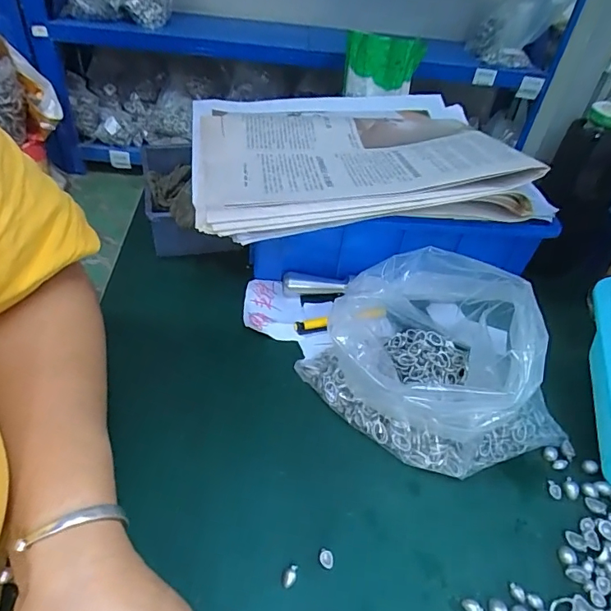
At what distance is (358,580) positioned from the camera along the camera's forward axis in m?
0.267

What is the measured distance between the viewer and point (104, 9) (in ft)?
6.334

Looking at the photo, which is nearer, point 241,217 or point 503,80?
point 241,217

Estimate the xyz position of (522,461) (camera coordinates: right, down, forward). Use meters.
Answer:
(0.159, 0.114, 0.336)

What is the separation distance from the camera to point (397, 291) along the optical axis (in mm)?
371

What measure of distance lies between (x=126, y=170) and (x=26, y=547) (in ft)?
7.093

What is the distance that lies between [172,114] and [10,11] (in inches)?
26.51

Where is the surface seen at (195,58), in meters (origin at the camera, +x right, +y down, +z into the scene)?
(-0.516, -1.161, 2.159)

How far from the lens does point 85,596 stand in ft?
0.577

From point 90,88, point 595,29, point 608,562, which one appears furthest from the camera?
point 90,88

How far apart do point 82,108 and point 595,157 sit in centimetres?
217.7

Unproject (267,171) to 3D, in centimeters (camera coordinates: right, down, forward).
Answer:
(-3.5, -12.4, 42.3)

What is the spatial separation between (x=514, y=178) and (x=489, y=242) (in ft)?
0.212

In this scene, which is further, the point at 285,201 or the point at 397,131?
the point at 397,131

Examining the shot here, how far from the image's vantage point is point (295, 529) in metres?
0.284

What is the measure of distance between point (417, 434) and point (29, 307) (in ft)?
0.847

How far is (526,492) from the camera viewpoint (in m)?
0.320

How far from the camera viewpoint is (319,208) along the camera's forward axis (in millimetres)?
352

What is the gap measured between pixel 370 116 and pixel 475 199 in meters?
0.206

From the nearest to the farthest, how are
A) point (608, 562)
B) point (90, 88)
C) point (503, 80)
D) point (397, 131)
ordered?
1. point (608, 562)
2. point (397, 131)
3. point (503, 80)
4. point (90, 88)

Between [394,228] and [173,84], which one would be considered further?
[173,84]

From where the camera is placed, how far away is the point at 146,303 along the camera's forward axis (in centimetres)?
41.7

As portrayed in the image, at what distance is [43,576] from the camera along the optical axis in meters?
0.181
